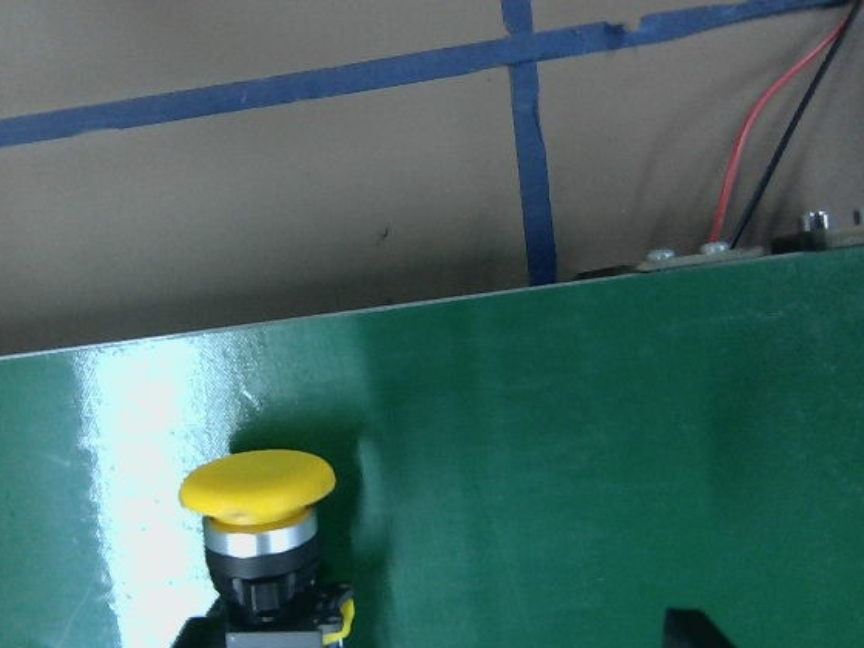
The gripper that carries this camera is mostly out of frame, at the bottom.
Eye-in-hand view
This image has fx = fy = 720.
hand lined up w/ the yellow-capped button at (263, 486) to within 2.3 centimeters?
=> no
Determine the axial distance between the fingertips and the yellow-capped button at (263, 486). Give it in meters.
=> 0.024 meters
